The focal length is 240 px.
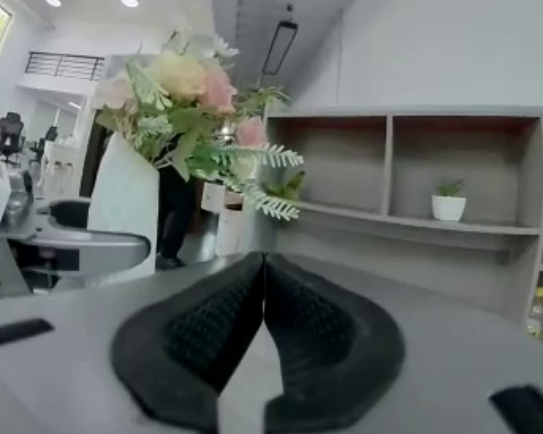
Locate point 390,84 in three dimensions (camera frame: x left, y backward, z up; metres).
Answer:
(-0.716, -1.168, 0.737)

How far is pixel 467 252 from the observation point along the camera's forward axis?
0.480 m

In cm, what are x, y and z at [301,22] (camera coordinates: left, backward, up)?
(-34.8, -202.8, 208.7)

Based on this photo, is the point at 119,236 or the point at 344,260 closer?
the point at 119,236

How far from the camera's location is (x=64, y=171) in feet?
8.629

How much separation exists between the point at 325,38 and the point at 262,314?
305.5 cm

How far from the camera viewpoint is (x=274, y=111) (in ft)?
1.859

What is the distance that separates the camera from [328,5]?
168.4cm

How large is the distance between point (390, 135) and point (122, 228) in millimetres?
476

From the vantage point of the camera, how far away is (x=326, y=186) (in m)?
0.649

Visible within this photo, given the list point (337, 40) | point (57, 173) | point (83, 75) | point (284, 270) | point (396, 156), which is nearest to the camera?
point (284, 270)

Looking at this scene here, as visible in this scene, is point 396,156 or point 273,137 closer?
point 396,156

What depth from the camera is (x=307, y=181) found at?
677mm

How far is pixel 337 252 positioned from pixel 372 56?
1.448 meters

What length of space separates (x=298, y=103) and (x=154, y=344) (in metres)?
3.628

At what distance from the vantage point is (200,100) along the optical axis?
0.163 m

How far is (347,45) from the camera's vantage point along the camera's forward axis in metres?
1.682

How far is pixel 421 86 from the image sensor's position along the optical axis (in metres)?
0.923

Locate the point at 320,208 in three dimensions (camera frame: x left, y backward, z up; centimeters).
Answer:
(-10.8, -52.8, 1.7)

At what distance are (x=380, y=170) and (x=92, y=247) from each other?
1.948 ft

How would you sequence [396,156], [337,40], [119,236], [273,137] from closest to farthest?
[119,236], [396,156], [273,137], [337,40]

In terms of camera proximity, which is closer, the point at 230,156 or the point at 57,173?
the point at 230,156

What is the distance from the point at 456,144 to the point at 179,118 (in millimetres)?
598
